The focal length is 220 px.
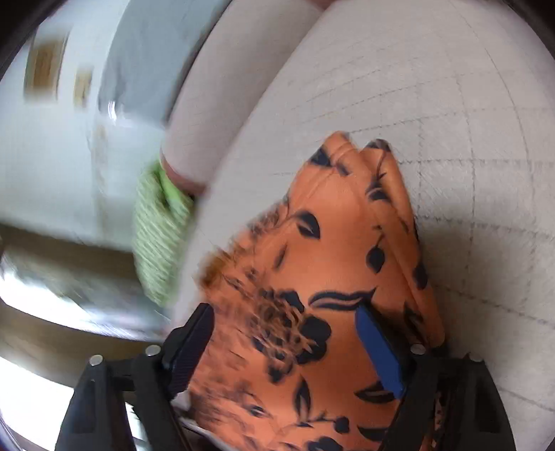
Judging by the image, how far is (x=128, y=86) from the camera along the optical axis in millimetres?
523

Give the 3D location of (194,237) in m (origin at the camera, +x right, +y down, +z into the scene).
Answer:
(-0.260, 0.034, 0.658)

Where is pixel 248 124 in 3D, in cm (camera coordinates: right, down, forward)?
(-7.2, -25.1, 50.1)

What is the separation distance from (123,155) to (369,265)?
3.713 feet

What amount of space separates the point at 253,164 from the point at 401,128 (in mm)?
267

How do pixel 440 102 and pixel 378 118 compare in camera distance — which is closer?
pixel 440 102

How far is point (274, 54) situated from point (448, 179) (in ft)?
1.655

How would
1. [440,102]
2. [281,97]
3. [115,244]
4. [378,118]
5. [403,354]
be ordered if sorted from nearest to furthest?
[403,354] → [440,102] → [378,118] → [281,97] → [115,244]

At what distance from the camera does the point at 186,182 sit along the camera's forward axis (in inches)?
27.18

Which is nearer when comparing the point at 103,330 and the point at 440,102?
the point at 440,102

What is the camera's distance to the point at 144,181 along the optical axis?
783 millimetres

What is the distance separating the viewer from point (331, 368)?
0.106 m

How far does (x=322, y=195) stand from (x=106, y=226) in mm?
1575

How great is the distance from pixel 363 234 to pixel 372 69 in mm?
165

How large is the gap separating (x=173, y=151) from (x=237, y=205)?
44.4 cm

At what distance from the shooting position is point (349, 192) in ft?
0.446

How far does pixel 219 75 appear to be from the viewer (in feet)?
1.473

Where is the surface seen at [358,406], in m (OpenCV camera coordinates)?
(0.042, 0.094, 0.080)

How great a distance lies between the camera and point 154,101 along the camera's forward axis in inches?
22.66

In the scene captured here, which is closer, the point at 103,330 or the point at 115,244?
the point at 103,330

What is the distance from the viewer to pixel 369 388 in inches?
3.22

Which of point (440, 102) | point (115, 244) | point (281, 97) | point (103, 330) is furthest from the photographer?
point (115, 244)

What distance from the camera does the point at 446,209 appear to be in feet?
0.279
